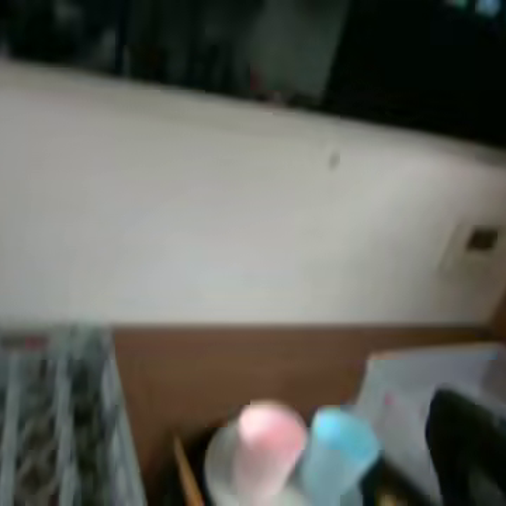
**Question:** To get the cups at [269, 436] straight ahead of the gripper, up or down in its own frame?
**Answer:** down

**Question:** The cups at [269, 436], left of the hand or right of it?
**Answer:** right

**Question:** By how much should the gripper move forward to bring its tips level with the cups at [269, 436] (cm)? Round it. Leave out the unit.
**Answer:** 28

